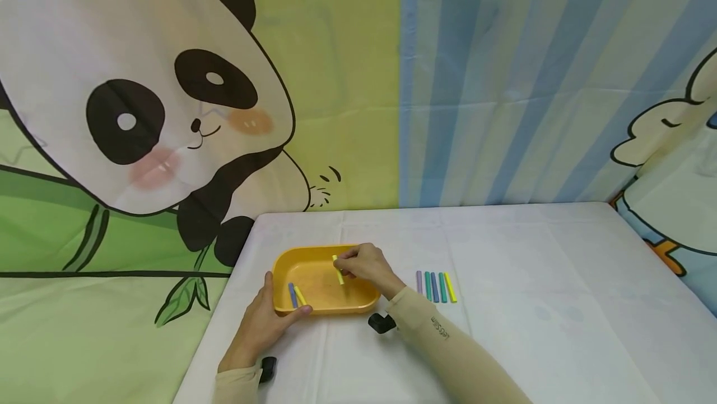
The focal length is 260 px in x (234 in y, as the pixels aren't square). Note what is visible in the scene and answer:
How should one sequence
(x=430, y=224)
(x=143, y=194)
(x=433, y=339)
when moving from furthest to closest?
1. (x=430, y=224)
2. (x=143, y=194)
3. (x=433, y=339)

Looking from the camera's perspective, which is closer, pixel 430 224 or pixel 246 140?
pixel 246 140

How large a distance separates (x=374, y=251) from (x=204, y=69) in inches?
19.72

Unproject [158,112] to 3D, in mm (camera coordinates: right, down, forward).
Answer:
(-357, -176, 463)

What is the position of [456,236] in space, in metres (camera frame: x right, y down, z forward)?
(0.251, 0.099, 0.694)

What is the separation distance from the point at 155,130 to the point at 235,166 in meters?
0.20

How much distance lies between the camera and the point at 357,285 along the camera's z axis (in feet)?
2.00

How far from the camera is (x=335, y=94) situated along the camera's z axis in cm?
51.7

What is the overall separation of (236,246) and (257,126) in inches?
13.90

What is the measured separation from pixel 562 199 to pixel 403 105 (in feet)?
1.88

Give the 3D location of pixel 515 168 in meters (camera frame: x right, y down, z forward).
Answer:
(0.384, -0.094, 0.656)

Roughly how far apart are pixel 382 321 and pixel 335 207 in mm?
416

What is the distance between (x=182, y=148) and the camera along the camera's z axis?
0.52m

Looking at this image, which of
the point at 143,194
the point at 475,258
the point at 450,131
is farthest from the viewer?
the point at 475,258

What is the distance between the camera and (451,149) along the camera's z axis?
1.974 ft

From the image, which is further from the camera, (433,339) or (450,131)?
(450,131)

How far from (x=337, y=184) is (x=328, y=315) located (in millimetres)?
357

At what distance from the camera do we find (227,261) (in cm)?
65.8

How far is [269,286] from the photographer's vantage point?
0.54 meters

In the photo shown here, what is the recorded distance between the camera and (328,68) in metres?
0.47

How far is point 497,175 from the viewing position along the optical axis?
26.51 inches

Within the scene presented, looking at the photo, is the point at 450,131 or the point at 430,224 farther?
the point at 430,224

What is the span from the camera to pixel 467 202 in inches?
30.21
